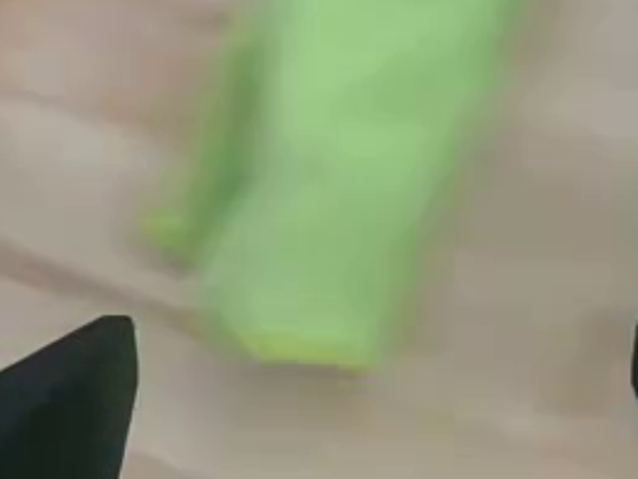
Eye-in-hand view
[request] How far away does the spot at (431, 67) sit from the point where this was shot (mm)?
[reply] about 198 millimetres
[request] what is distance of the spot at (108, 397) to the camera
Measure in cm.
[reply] about 9.3 centimetres
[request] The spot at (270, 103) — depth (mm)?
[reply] about 205 millimetres
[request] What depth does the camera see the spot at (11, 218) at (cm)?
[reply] about 25.8 centimetres
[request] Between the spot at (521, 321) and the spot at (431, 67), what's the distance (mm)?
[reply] about 73 millimetres
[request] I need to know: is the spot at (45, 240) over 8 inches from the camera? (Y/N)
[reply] Y
